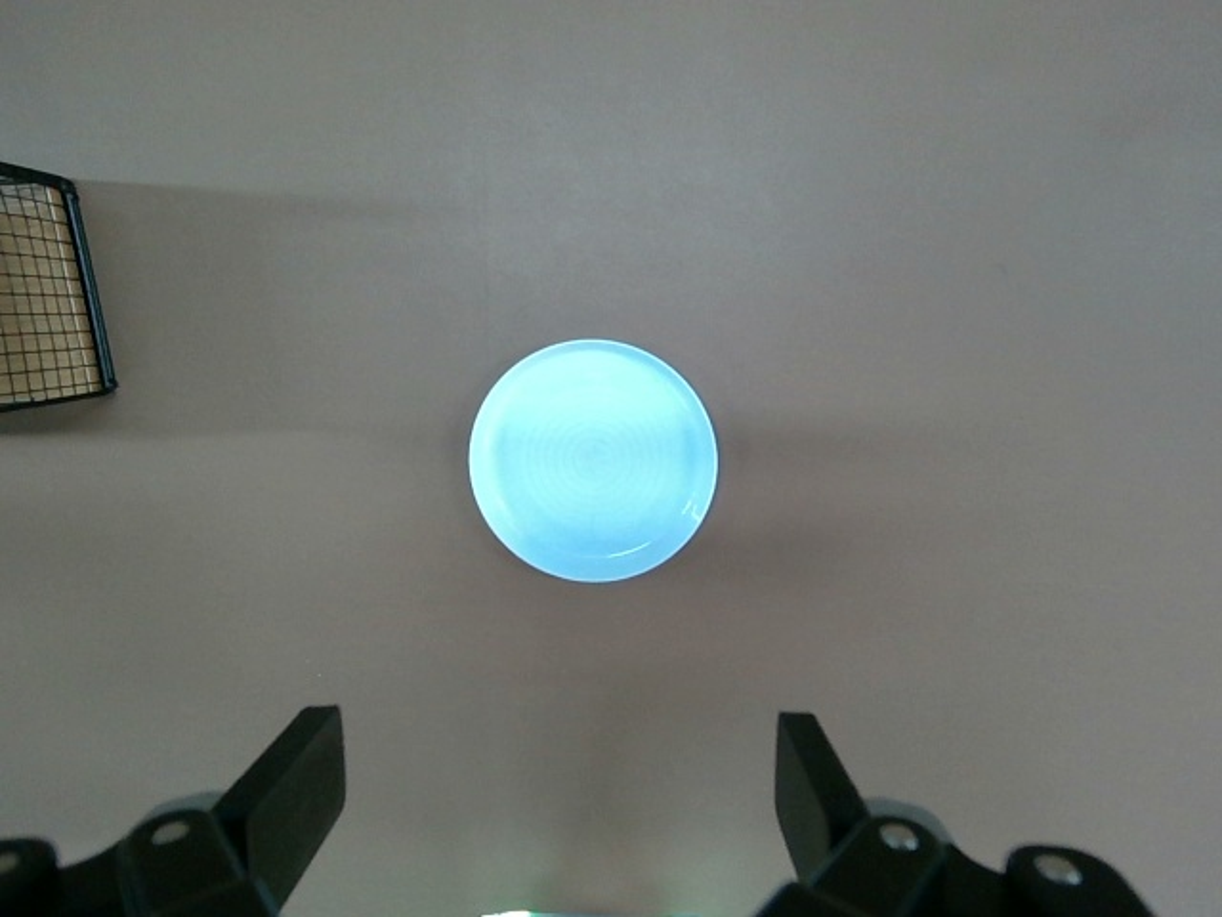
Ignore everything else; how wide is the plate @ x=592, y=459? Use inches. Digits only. 7.4
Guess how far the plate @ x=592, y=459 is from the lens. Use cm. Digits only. 56.9
